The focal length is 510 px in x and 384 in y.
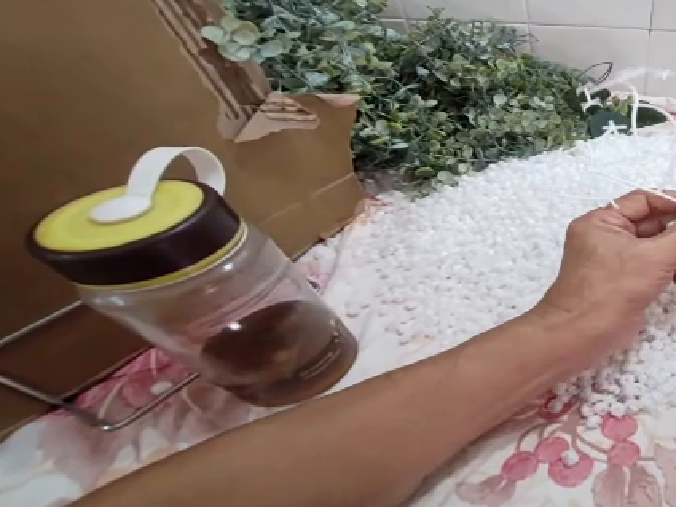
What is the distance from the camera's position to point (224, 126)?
39.9 cm

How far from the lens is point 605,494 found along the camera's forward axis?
10.67 inches

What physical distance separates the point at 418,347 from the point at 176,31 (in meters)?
0.288

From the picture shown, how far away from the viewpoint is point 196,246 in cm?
29.3

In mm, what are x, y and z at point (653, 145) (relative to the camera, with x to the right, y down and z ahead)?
(269, -129, 420)

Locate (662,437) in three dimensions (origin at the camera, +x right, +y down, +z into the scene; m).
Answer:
(0.171, 0.147, 0.274)

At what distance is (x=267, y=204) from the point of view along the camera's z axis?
0.457m

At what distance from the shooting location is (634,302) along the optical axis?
24.7cm

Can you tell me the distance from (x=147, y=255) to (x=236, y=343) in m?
0.135

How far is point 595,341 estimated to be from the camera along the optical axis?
0.254m

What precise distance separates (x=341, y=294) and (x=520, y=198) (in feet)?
0.543

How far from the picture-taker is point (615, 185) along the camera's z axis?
15.40 inches

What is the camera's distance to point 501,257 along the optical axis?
1.321 feet

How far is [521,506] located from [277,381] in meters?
0.167

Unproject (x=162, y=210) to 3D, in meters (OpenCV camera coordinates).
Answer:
(-0.066, -0.026, 0.288)

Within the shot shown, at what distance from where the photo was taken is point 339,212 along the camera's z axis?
20.08 inches
